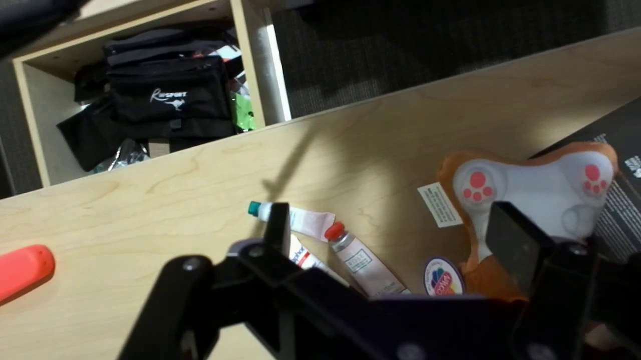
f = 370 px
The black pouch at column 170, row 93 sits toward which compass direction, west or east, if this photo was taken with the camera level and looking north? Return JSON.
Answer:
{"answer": "west"}
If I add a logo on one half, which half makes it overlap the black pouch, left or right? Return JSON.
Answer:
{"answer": "left"}
